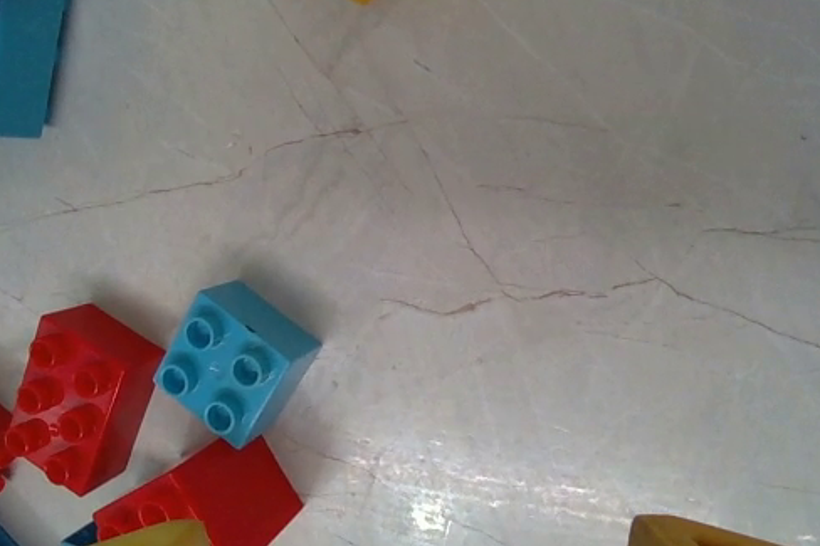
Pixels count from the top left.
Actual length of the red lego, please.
It's 2.1 inches long.
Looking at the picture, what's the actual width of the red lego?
1.4 inches, roughly.
